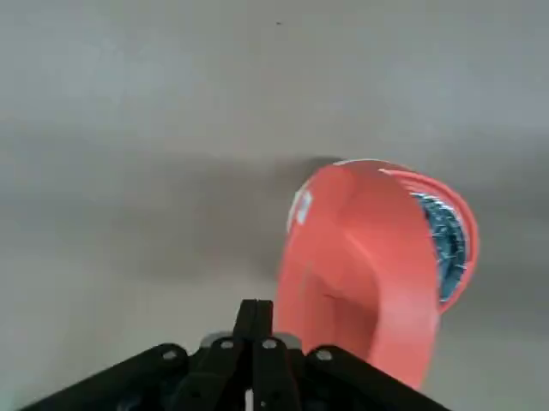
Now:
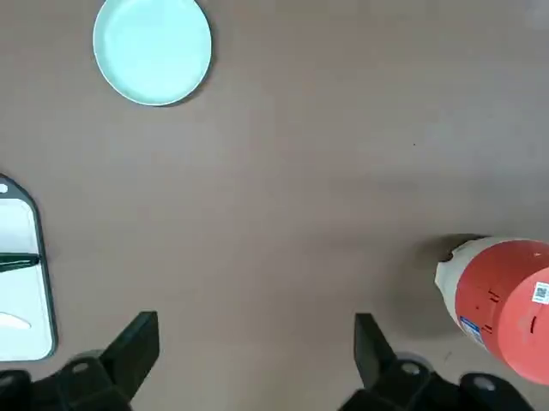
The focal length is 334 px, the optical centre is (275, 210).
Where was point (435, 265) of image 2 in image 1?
[293, 194]
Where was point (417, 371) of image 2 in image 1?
on the gripper
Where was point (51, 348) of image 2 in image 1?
out of view
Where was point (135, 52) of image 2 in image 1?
out of view
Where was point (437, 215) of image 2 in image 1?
[299, 128]
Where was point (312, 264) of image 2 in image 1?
[131, 171]
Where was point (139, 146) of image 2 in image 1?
out of view
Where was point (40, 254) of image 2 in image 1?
out of view
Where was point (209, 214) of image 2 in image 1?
out of view
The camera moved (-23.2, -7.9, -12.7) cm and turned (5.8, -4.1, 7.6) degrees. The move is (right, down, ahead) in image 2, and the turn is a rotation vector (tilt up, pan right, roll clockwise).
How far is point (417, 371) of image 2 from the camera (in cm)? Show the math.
Same point in image 1: it moves with the camera, so can't triangulate
Estimated depth ≈ 9.3 cm
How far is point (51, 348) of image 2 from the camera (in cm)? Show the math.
Same point in image 1: out of view, so can't triangulate
Estimated depth ≈ 62.0 cm
